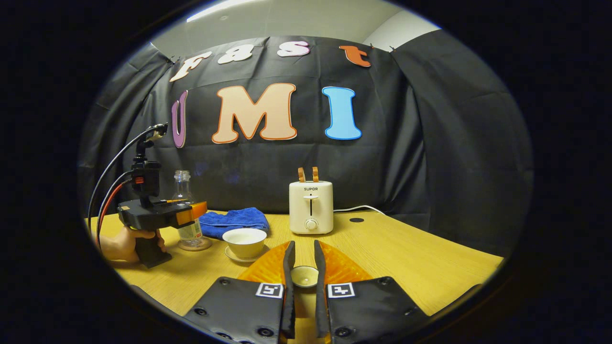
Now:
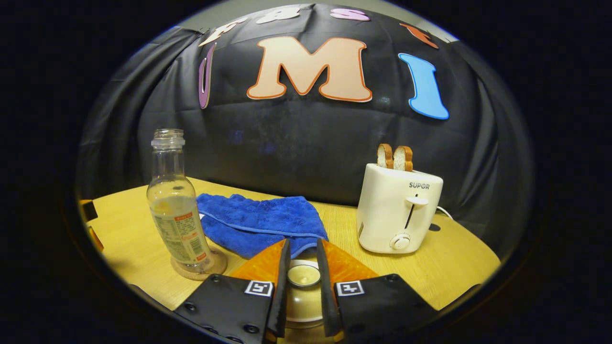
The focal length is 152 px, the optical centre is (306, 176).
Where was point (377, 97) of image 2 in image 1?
[301, 132]
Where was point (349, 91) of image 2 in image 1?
[280, 132]
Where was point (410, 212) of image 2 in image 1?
[310, 205]
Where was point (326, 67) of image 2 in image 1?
[264, 114]
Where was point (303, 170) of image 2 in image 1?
[255, 191]
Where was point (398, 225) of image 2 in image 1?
[306, 214]
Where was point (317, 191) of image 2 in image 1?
[268, 206]
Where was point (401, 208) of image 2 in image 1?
[304, 203]
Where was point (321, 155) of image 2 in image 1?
[265, 180]
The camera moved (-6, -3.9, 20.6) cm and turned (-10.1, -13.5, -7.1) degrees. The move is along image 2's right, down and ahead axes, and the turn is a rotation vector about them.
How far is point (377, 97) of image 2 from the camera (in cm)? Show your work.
Match in image 1: (301, 132)
Lens distortion: too large to triangulate
Depth ≈ 35.0 cm
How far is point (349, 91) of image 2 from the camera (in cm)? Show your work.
Match in image 1: (280, 132)
Lens distortion: too large to triangulate
Depth ≈ 35.7 cm
